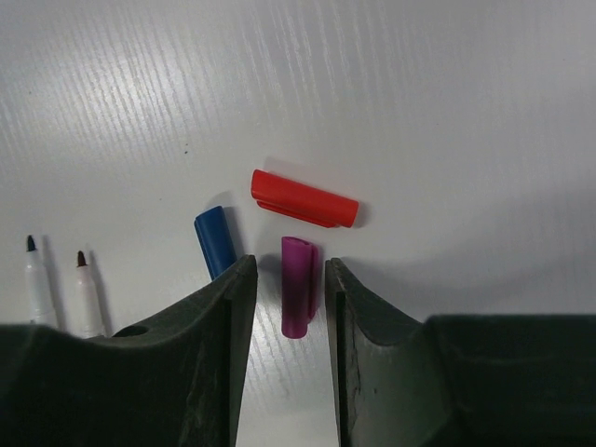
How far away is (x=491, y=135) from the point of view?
0.441 feet

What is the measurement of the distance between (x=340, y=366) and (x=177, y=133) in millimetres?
108

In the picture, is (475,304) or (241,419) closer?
(475,304)

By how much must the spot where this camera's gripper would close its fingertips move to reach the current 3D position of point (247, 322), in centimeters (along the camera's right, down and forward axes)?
(-1.9, 2.1, -1.2)

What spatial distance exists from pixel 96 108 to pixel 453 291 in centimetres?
16.4

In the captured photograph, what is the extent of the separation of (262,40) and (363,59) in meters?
0.04

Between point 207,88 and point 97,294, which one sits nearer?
point 207,88

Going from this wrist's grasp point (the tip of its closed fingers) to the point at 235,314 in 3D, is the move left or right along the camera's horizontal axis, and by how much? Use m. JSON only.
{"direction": "left", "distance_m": 0.018}

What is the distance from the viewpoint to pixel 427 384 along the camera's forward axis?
3.9 centimetres

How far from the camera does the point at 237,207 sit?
5.94 inches

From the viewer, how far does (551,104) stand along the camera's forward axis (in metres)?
0.13

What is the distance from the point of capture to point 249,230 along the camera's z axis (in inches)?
6.00

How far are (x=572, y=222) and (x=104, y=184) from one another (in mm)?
189

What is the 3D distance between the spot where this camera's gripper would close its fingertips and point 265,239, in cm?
1.6

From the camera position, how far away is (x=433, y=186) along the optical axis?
141mm

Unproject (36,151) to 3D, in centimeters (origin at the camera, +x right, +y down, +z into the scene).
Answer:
(-11.6, -3.0, 15.6)

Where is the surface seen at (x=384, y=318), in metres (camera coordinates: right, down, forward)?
(0.018, 0.022, 0.084)

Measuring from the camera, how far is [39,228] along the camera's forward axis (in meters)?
0.16

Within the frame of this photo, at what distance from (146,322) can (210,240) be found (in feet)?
0.22

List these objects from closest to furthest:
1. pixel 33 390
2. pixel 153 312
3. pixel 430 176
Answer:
pixel 33 390 → pixel 430 176 → pixel 153 312

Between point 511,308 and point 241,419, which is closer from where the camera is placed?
point 511,308

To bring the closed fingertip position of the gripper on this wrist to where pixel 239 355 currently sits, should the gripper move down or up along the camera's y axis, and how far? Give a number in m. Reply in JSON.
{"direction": "down", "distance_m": 0.028}

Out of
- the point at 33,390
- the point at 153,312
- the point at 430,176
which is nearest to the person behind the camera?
the point at 33,390

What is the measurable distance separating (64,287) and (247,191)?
0.10m

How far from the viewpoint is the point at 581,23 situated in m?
0.12

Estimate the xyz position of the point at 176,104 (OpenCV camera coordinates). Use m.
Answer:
(-0.051, -0.046, 0.145)

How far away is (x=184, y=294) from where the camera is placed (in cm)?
16.2
